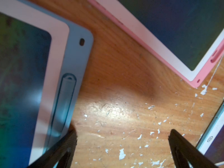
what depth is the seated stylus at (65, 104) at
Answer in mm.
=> The seated stylus at (65, 104) sits about 86mm away.
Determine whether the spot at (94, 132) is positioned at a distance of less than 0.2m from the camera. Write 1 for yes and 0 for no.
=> 1
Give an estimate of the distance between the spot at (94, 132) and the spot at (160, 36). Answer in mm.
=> Close to 110mm.
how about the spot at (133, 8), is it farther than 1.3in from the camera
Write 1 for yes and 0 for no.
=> 1
